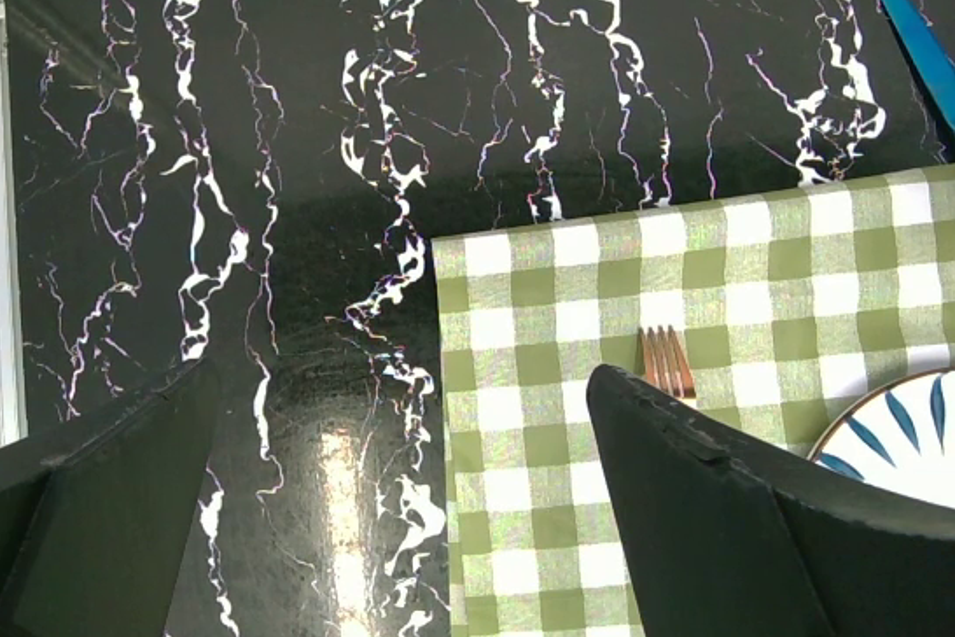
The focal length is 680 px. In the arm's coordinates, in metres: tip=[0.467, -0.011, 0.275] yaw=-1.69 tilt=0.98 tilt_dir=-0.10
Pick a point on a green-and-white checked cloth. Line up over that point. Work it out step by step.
Green-and-white checked cloth: at (807, 296)
Where the gripper would land: (420, 376)
Offset right in the image ≈ 0.225 m
Offset up in the image ≈ 0.049 m
Image right, in the arm's axes = (cos(yaw), sin(yaw)) = (cos(-1.69), sin(-1.69)) = (-0.119, -0.993)
Image up, in the arm's axes = (-sin(yaw), cos(yaw)) = (0.993, -0.119)
Move = offset right · image right + offset up · image up = 0.225 · (-0.119, -0.993) + 0.049 · (0.993, -0.119) = (0.022, -0.229) m
Target = tip + move = (0.467, -0.011) + (0.022, -0.229) = (0.489, -0.240) m
Length of the move = √(0.022² + (-0.229)²) = 0.230 m
Lined up before moving (within 0.02 m)? 0.230 ≥ 0.02, so no
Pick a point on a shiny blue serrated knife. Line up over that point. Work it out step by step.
Shiny blue serrated knife: at (927, 56)
Where the gripper would land: (420, 376)
Offset right in the image ≈ 0.306 m
Offset up in the image ≈ 0.197 m
Image right, in the arm's axes = (cos(yaw), sin(yaw)) = (cos(-1.69), sin(-1.69)) = (-0.119, -0.993)
Image up, in the arm's axes = (-sin(yaw), cos(yaw)) = (0.993, -0.119)
Move = offset right · image right + offset up · image up = 0.306 · (-0.119, -0.993) + 0.197 · (0.993, -0.119) = (0.159, -0.327) m
Target = tip + move = (0.467, -0.011) + (0.159, -0.327) = (0.626, -0.338) m
Length of the move = √(0.159² + (-0.327)²) = 0.364 m
Lined up before moving (within 0.02 m)? 0.364 ≥ 0.02, so no
